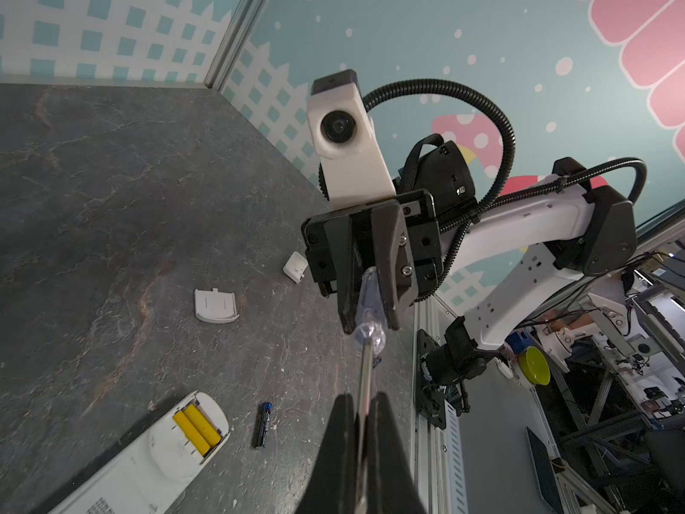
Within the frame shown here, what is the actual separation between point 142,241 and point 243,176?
0.26m

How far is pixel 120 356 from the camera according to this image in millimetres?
285

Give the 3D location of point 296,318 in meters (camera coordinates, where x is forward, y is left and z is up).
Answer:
(0.453, 0.069, -0.088)

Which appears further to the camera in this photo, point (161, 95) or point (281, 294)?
point (161, 95)

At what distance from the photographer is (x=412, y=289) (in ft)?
0.64

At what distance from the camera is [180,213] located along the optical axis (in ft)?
1.39

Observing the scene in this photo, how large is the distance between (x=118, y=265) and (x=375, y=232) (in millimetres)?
306

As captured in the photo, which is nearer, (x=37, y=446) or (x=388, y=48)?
(x=37, y=446)

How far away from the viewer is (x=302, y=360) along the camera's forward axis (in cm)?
41.4

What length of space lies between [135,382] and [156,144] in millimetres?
352

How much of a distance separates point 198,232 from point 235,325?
0.14 m

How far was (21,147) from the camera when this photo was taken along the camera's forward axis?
1.102 ft

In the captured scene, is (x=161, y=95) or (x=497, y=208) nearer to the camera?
(x=497, y=208)

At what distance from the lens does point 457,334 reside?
53.0cm

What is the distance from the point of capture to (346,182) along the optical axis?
202 mm

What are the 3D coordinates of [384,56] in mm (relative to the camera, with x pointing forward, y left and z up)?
(631, -96, 421)

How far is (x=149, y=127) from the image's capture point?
0.48 metres

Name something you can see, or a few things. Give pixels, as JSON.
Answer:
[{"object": "clear-handled screwdriver", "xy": [366, 369]}]
